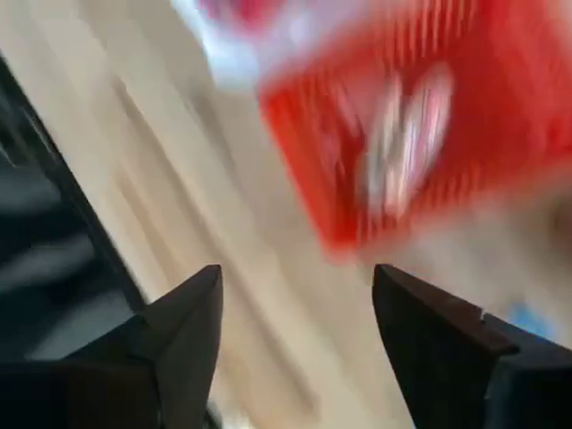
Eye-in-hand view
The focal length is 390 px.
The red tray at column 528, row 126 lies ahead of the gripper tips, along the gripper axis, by 13.5 cm.
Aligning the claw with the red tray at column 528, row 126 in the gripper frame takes 14.3 cm to the right and 2.5 cm up.
